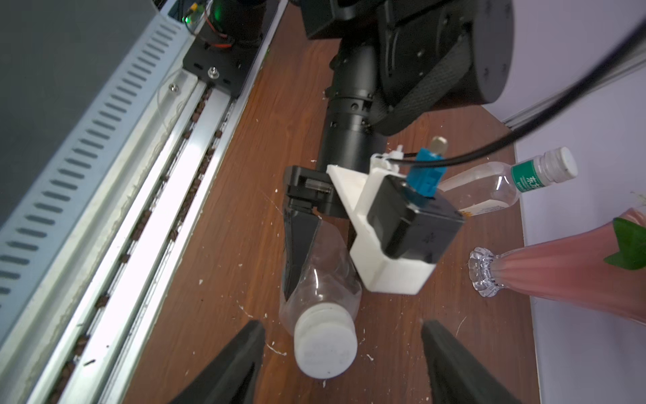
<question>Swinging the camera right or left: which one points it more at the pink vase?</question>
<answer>right</answer>
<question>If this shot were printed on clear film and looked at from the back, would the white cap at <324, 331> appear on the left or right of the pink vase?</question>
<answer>right</answer>
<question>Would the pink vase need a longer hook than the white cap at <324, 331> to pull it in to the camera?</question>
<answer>yes</answer>
